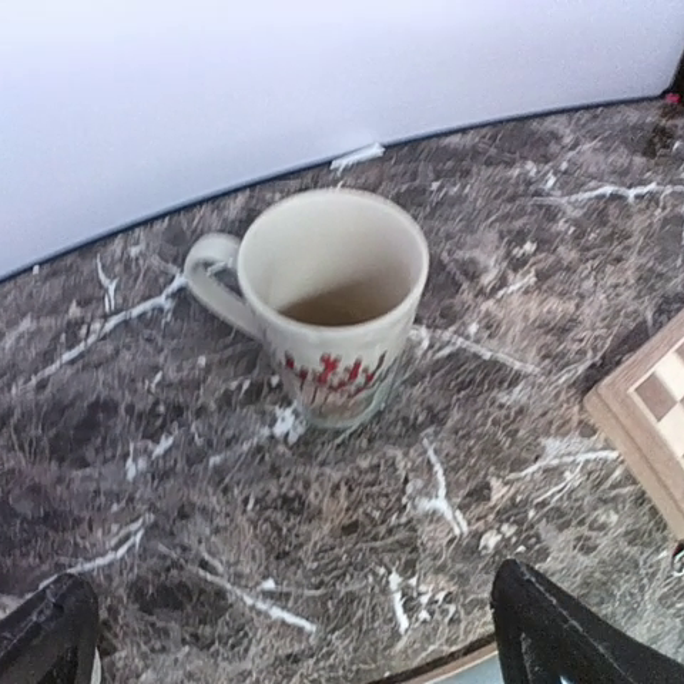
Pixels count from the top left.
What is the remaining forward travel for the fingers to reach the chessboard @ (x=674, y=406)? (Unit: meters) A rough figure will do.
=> The remaining forward travel before the fingers are even with the chessboard @ (x=674, y=406) is 0.17 m.
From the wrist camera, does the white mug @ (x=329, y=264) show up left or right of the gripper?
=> Relative to my fingers, the white mug @ (x=329, y=264) is on my right.
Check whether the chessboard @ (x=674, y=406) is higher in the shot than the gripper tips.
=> Yes.
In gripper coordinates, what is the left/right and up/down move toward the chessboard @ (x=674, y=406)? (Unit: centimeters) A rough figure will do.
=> Aligning the claw with the chessboard @ (x=674, y=406) in the gripper's own frame takes 28 cm to the right and 7 cm down.
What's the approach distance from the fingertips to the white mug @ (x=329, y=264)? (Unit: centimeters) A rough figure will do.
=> Measured along the approach axis, the fingertips are short of the white mug @ (x=329, y=264) by 22 cm.
